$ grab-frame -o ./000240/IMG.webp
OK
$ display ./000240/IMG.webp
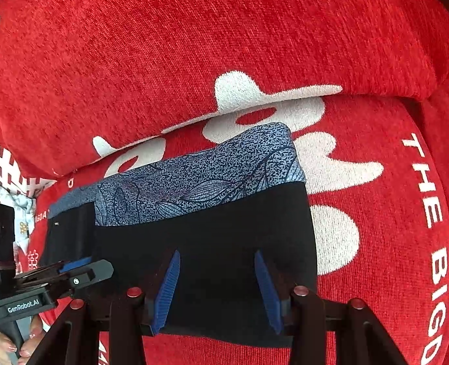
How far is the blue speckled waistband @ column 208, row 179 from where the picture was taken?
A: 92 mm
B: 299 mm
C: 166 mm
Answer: C: 166 mm
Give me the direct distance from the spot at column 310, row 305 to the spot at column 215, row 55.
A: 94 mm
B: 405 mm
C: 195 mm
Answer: C: 195 mm
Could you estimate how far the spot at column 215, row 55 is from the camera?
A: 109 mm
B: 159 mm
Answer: B: 159 mm
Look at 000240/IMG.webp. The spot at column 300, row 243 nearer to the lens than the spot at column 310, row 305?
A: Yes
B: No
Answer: B: No
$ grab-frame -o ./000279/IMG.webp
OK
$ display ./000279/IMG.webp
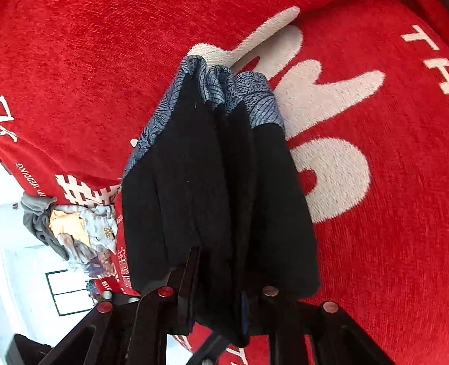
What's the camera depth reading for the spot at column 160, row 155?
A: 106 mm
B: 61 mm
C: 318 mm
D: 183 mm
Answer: D: 183 mm
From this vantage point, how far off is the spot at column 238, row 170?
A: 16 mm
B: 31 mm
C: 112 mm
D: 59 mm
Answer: C: 112 mm
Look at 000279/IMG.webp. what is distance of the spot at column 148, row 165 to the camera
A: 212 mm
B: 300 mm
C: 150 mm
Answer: A: 212 mm
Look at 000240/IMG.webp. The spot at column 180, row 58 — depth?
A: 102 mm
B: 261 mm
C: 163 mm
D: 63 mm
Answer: C: 163 mm
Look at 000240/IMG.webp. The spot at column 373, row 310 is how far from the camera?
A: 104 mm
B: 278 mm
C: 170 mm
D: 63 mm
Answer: A: 104 mm
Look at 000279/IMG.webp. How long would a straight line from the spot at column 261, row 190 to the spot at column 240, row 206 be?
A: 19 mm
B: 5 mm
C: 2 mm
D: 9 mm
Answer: A: 19 mm
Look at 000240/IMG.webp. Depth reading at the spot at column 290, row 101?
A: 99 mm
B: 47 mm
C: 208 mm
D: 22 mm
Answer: C: 208 mm
